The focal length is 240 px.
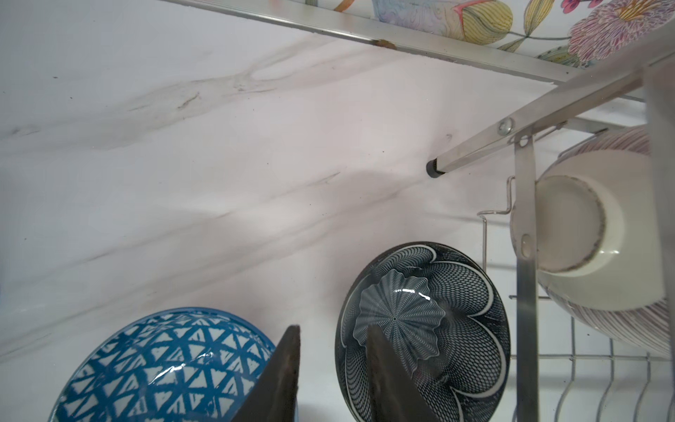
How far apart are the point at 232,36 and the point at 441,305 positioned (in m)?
0.28

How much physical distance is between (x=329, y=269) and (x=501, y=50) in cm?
31.4

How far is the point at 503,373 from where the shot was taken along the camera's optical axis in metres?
0.15

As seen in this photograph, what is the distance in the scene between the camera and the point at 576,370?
0.727 feet

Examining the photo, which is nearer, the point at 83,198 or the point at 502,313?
the point at 502,313

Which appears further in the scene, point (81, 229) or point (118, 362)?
point (81, 229)

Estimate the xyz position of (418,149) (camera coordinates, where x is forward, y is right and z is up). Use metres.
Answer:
(0.225, 0.080, 0.050)

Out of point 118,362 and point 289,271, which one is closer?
point 118,362

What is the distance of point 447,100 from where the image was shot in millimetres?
238

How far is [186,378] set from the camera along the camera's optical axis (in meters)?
0.16

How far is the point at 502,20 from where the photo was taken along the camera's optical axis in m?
0.25

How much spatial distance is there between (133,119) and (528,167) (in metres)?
0.28

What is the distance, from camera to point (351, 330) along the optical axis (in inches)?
6.39

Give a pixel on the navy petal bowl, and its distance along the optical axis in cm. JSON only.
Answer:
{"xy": [419, 322], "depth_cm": 18.9}

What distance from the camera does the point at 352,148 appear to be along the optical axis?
214 millimetres

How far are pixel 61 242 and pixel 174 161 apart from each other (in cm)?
9.1

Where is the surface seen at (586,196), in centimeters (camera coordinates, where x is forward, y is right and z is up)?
(11.1, 12.0, 0.4)

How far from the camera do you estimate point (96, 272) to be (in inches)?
6.62
